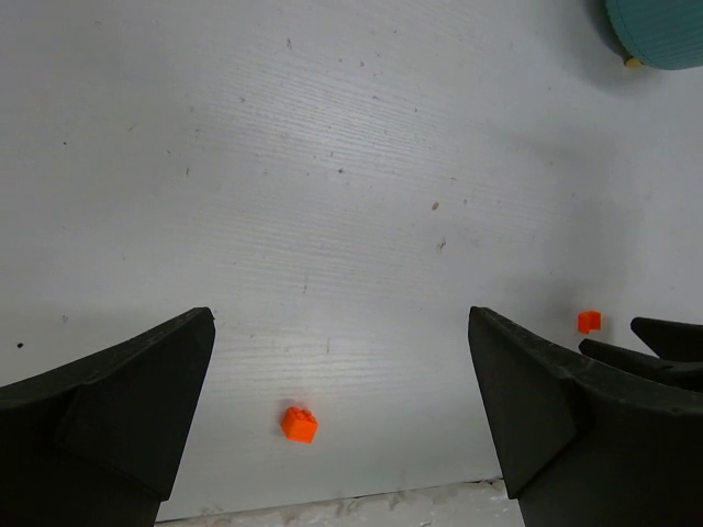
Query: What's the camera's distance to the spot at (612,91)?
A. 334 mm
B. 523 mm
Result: A
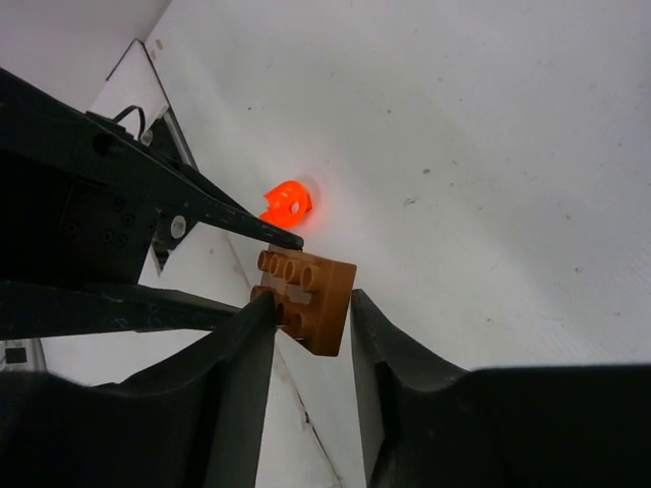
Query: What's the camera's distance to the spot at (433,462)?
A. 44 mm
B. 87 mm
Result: A
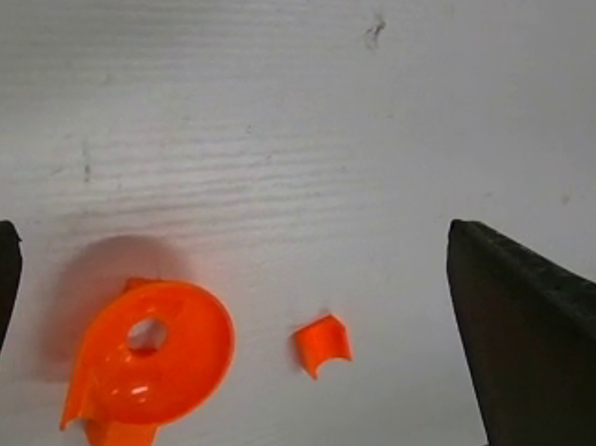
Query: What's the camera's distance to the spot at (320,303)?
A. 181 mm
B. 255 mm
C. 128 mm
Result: B
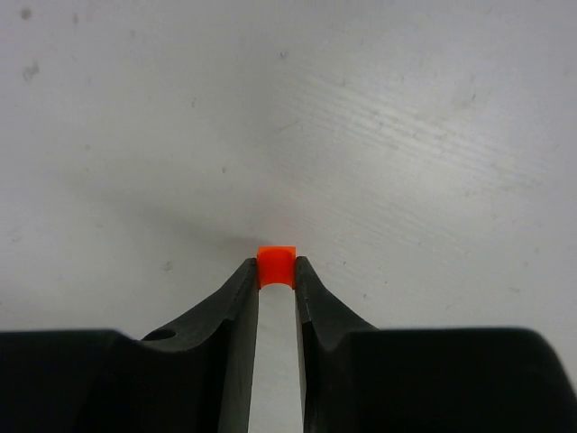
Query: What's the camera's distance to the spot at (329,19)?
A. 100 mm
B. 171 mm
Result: B
